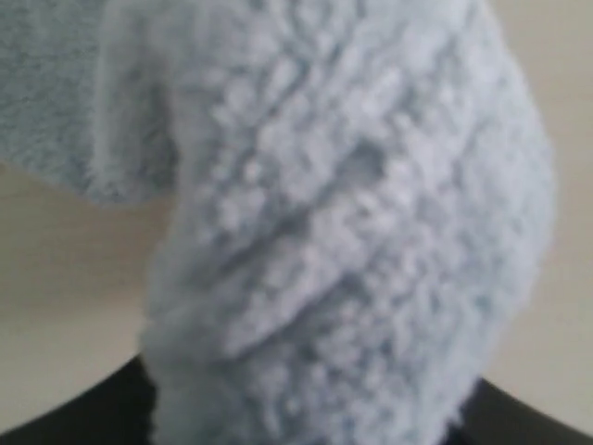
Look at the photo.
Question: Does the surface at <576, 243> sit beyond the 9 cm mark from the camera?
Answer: yes

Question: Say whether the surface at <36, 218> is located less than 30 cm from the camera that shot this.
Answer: yes

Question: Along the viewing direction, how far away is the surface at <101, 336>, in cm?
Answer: 16.6 cm or so.

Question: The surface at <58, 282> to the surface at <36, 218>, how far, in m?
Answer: Roughly 0.024 m.

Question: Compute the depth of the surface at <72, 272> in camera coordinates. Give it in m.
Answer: 0.157 m, roughly.

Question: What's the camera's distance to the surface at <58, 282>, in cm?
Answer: About 15.8 cm.

